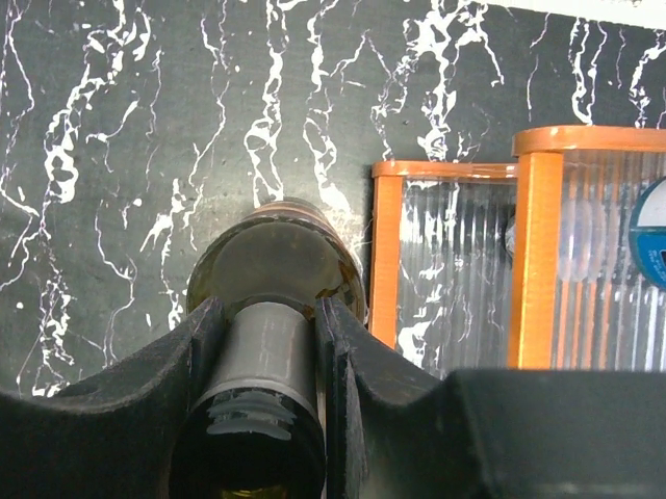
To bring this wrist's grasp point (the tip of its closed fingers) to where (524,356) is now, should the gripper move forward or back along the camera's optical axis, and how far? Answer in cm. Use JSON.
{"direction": "forward", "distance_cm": 8.4}

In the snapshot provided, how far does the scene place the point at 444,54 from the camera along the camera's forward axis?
0.382 meters

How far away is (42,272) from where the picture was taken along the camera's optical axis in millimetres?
341

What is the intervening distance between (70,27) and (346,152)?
238 millimetres

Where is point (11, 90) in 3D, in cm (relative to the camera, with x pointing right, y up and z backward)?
(-25.0, 12.4, -33.0)

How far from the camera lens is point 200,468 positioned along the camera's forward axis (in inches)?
3.39

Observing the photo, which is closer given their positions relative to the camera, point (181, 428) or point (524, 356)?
point (181, 428)

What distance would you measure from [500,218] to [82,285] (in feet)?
1.146

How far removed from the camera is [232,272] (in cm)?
16.5

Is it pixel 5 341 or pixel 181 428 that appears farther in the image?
pixel 5 341

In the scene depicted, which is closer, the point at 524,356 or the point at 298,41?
the point at 524,356

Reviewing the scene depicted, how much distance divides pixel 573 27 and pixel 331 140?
0.229 m

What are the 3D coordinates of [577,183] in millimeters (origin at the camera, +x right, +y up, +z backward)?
(122, 33, -236)

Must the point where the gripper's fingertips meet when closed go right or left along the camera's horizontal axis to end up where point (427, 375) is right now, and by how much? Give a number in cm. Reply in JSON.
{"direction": "right", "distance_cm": 3.7}

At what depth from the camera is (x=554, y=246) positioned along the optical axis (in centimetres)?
23.2

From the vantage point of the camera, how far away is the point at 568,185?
240 mm

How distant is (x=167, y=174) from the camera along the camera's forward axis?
35.2 cm

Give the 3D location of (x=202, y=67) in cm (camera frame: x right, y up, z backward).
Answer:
(-10.4, 14.5, -35.2)

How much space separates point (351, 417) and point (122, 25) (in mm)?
374

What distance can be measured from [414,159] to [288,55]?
0.133 meters

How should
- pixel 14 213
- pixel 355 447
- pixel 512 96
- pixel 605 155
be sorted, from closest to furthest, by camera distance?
pixel 355 447, pixel 605 155, pixel 14 213, pixel 512 96

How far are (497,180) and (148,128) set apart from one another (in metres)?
0.279

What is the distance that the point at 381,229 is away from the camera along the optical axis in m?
0.359

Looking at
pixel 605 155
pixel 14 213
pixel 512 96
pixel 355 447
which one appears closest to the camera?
pixel 355 447

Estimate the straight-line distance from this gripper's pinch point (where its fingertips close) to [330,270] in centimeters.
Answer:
3.0

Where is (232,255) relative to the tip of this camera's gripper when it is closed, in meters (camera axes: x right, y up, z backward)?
(-0.018, 0.017, -0.021)

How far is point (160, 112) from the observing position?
34.9cm
